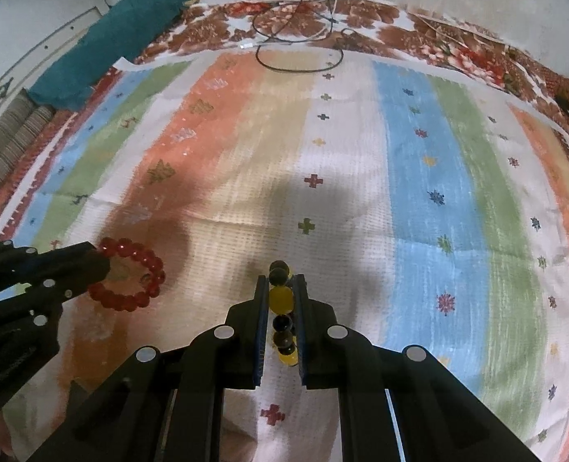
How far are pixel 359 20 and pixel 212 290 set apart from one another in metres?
0.710

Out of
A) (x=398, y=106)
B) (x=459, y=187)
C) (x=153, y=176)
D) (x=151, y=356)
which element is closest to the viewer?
(x=151, y=356)

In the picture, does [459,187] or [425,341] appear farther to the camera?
[459,187]

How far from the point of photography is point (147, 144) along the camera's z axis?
31.2 centimetres

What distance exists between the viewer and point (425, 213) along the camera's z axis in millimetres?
233

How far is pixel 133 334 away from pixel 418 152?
37.5cm

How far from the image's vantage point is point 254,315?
8.9 centimetres

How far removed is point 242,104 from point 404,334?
353mm

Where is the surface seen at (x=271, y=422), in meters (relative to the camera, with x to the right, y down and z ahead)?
(-0.010, 0.151, 0.158)

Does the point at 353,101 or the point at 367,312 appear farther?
the point at 353,101

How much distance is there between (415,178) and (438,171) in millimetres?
39

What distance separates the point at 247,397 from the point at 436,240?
222 millimetres

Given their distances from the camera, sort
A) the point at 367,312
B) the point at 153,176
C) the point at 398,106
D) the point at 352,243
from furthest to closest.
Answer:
the point at 398,106 > the point at 153,176 > the point at 352,243 > the point at 367,312

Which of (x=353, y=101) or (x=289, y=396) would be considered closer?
(x=289, y=396)

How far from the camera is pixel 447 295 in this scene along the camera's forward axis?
0.630 feet

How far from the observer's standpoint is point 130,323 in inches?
7.74

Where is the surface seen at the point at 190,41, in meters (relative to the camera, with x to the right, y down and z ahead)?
(-0.254, -0.510, 0.508)

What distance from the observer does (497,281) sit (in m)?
0.191

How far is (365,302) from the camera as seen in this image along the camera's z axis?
0.649 feet

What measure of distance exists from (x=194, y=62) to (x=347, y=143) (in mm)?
406

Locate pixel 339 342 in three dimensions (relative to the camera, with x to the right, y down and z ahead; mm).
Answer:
(17, 35, 73)

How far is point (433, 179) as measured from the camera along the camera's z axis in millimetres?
254

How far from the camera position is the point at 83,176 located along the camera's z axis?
0.300 metres
